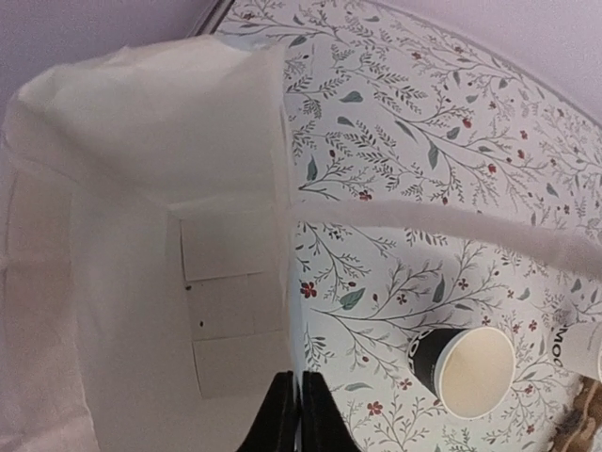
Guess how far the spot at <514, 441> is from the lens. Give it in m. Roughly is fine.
~0.32 meters
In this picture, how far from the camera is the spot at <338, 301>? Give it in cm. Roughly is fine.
~34 centimeters
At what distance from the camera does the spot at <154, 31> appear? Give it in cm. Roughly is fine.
~35 centimeters
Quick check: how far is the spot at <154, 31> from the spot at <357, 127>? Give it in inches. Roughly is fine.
~12 inches
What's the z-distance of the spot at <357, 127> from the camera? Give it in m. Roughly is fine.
~0.39 meters
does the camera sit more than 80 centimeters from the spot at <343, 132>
nope
